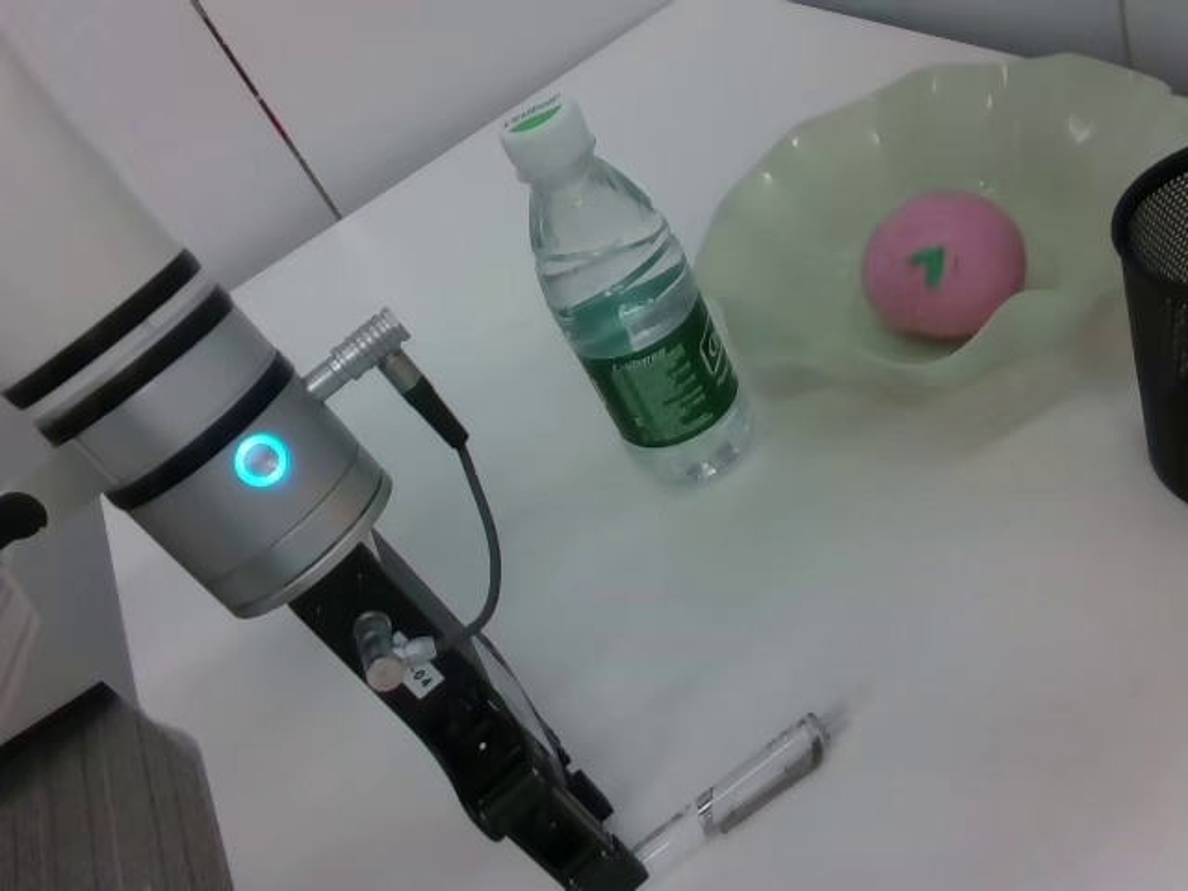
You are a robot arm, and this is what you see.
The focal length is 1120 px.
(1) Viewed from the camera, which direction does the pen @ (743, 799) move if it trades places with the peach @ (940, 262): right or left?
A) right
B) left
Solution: A
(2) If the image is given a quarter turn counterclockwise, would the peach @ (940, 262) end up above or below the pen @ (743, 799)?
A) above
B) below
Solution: A
